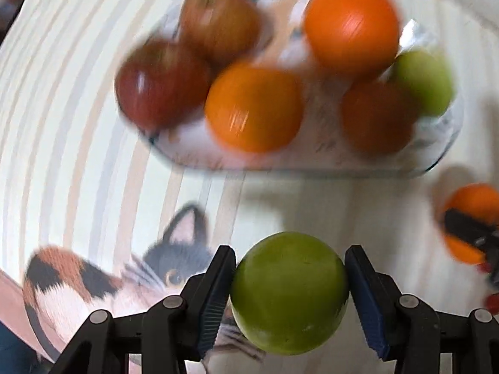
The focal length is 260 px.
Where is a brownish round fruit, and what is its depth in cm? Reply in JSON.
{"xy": [161, 81], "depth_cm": 12.9}
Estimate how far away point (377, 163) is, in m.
0.188
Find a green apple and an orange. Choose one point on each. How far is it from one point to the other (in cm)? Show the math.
Green apple: at (290, 286), depth ≈ 8.7 cm
Orange: at (254, 106), depth ≈ 14.6 cm
Offset in the image plane ≈ 8.2 cm
Depth offset = 14.6 - 8.7 = 5.9 cm
Straight-line distance = sqrt(offset in the image plane^2 + depth offset^2) = sqrt(8.2^2 + 5.9^2) = 10.1 cm
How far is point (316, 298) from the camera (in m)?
0.087
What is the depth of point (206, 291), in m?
0.079
